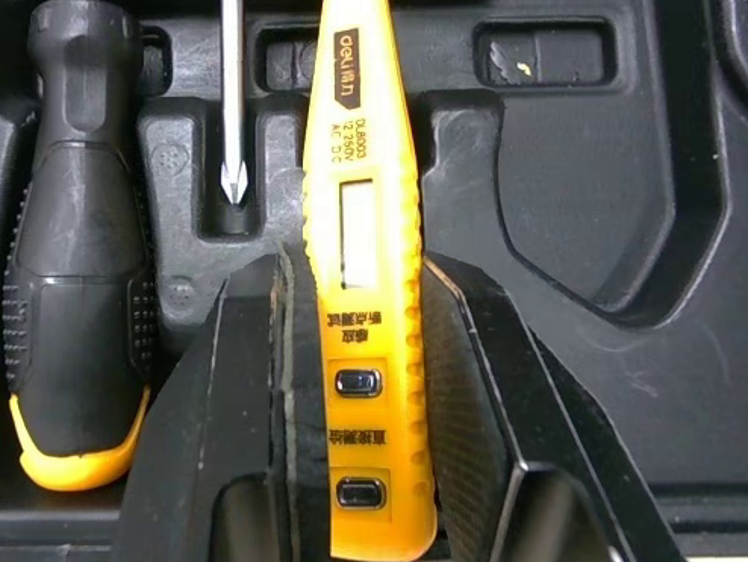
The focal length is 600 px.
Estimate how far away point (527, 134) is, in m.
0.118
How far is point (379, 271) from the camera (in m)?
0.092
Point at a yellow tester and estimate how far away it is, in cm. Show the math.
Position in the image: (362, 221)
Edges: (305, 219), (418, 212)
Size in the image = √((418 - 305)² + (219 - 212)²) = 113 px
True size ≈ 1.8 cm
Distance from the camera = focal length · true size / size in the image = 600 · 1.8 / 113 = 9.6 cm
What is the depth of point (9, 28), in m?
0.109
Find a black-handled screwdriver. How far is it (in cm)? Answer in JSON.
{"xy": [79, 291], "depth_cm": 9.5}
